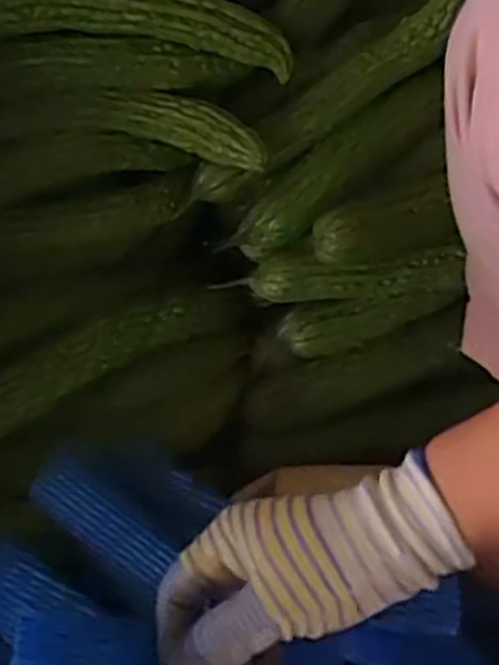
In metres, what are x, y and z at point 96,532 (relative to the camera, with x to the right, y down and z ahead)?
(-0.102, 0.132, 0.550)

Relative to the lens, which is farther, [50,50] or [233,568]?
[50,50]

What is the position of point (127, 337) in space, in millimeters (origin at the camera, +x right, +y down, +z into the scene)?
(-92, 3, 612)

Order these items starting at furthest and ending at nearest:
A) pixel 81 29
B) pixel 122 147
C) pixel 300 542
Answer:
pixel 122 147, pixel 81 29, pixel 300 542

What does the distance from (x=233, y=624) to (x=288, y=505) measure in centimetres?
5.4

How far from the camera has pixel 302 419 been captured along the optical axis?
0.640 m

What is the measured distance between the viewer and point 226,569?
368mm

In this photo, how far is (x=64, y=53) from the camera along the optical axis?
567 millimetres

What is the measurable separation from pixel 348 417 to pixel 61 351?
225 mm

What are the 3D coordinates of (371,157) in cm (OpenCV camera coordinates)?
(8.7, -12.7, 59.6)

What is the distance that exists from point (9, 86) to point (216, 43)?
0.153 meters

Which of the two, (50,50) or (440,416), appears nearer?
(50,50)

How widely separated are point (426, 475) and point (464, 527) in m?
0.025

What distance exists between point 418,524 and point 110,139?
0.390 m

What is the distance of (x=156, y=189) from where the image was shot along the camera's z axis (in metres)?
0.640

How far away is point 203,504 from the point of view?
55.8 cm

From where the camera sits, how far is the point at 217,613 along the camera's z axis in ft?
1.155

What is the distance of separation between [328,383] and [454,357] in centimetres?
9.7

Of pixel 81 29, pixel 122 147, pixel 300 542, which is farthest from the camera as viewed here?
pixel 122 147

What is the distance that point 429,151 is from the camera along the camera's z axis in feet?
1.958

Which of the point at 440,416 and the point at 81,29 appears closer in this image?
the point at 81,29

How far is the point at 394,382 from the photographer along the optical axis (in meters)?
0.640

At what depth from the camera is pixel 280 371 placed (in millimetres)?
638
